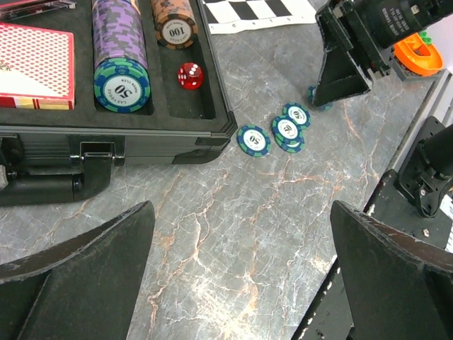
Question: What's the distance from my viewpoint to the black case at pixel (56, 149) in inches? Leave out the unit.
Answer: 8.1

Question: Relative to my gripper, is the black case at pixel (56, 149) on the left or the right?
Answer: left

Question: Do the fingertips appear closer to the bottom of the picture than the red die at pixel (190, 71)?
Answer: yep

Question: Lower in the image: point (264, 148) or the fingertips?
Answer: the fingertips

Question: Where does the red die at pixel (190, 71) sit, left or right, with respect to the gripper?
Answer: left

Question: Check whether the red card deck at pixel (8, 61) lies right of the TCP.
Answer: nope

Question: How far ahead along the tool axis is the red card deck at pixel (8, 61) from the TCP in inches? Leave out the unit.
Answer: 3.8

